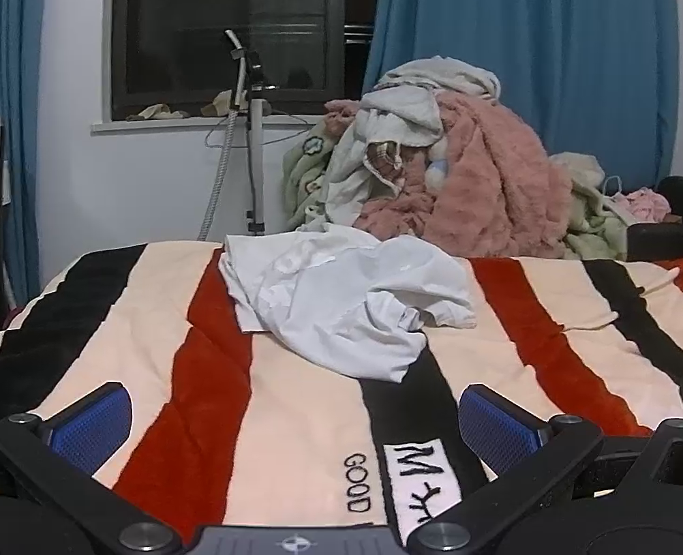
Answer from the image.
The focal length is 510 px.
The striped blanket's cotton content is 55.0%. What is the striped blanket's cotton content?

The striped blanket's cotton content is 55.0%.

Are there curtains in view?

Yes, there are curtains near the window.

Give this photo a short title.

White cloth on a striped blanket

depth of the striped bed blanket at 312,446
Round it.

Approximately 0.4m.

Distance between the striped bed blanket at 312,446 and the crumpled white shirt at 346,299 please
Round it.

Approximately 0.2m.

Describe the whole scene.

A crumpled white cloth lies on a bed covered with a cream, red and black striped blanket. Behind it is a large heap of pink, white and green fabrics, beside a window and blue curtains. Black gripper parts with blue pads show at the bottom of the view.

